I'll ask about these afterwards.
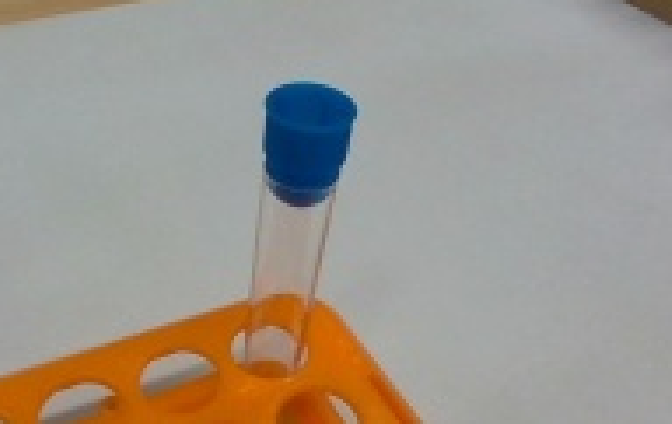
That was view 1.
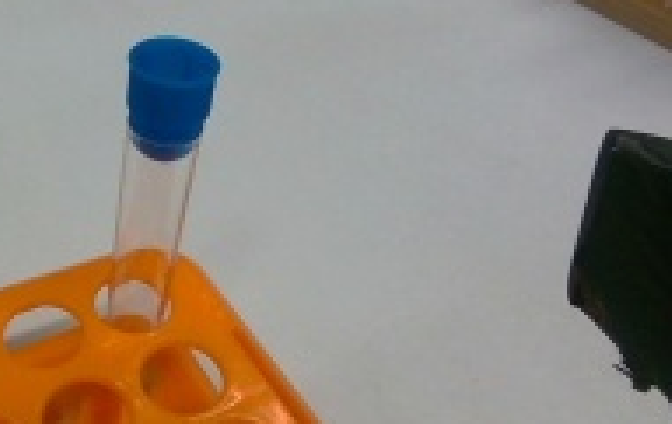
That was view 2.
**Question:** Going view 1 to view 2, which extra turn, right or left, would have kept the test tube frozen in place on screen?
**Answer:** left

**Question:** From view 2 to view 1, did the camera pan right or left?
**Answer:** left

